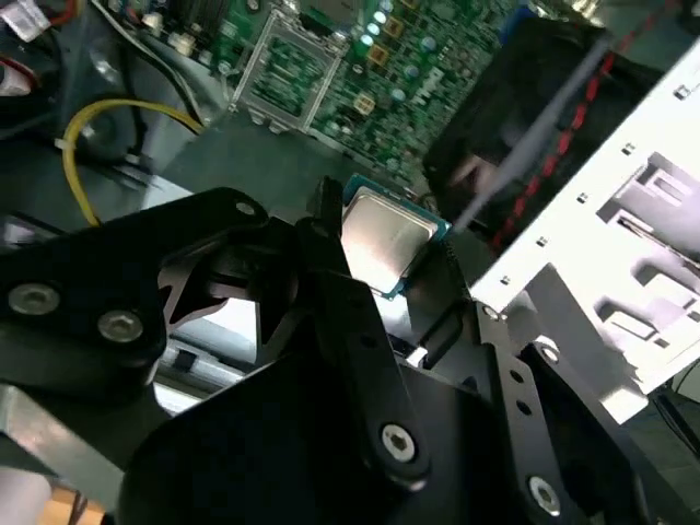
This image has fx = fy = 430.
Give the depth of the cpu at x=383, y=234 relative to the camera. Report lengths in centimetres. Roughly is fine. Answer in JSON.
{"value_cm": 15}
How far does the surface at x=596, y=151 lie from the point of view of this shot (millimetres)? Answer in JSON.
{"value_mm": 153}
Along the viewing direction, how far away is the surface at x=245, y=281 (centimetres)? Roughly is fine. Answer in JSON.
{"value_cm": 11}
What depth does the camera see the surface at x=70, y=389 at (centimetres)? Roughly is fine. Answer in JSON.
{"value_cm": 6}
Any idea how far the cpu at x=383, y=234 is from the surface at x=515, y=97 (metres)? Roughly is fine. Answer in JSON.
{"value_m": 0.10}
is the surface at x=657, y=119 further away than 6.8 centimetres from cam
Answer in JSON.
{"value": true}
